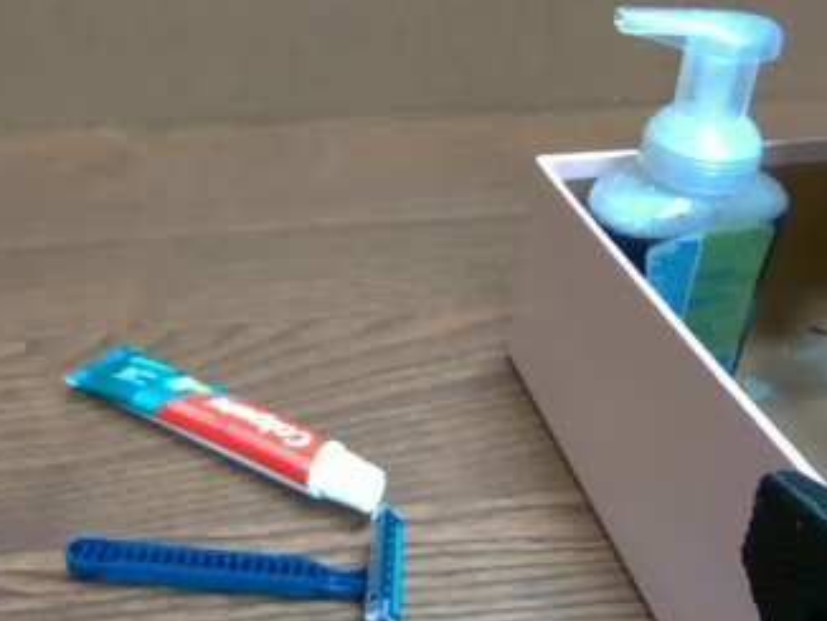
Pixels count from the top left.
closest to end effector among the blue razor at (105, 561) and the toothpaste tube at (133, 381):
blue razor
